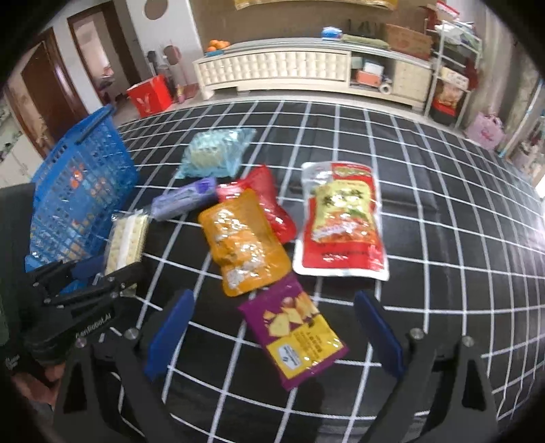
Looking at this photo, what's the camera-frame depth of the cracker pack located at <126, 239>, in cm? The distance between the lens and the cracker pack located at <126, 239> is 18.4 cm.
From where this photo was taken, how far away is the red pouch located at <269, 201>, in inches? The z-distance from the camera to the red pouch located at <269, 201> is 7.6 in.
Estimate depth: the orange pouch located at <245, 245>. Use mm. The estimated depth of the orange pouch located at <245, 245> from the camera is 179 mm.
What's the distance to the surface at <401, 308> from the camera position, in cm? From where the picture was taken, the surface at <401, 308> is about 14.1 cm away.
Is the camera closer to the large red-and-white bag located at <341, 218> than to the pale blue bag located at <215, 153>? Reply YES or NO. YES
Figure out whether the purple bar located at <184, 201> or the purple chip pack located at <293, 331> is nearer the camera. Between the purple bar located at <184, 201> and the purple chip pack located at <293, 331>, the nearer to the camera turns out to be the purple chip pack.
